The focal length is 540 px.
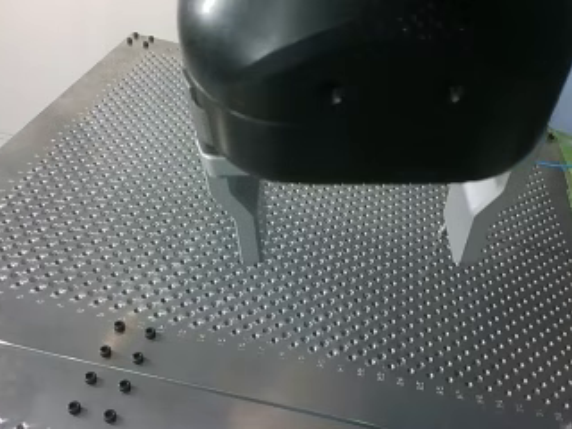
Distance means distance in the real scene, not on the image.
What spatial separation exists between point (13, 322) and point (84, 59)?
1.30 m

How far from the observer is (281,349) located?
0.53m

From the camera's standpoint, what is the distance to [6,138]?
6.163 ft

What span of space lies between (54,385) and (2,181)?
12.07 inches

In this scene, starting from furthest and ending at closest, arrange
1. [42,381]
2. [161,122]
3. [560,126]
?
[560,126]
[161,122]
[42,381]

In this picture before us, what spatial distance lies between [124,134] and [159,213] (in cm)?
18.2

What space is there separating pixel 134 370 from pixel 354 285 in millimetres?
255

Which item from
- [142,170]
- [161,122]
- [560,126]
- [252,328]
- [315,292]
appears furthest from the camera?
[560,126]

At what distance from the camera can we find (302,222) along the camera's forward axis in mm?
695

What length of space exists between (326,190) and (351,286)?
18.3 cm

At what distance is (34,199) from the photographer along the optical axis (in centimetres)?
65.7

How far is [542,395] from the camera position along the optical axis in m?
0.53

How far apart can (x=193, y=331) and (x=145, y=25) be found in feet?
4.03

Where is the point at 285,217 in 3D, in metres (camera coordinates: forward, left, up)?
(0.699, 0.001, -0.003)

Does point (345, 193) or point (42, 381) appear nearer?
point (42, 381)

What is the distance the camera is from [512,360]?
56.3cm

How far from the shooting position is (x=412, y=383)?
20.61 inches

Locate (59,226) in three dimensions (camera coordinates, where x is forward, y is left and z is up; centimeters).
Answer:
(62.7, 25.3, -1.3)

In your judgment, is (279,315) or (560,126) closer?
(279,315)

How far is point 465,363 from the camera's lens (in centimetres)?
55.1

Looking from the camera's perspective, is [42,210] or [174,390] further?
[42,210]

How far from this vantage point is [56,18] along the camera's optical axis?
1581 millimetres

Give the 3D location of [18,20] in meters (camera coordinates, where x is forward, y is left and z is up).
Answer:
(1.603, 0.754, 0.548)
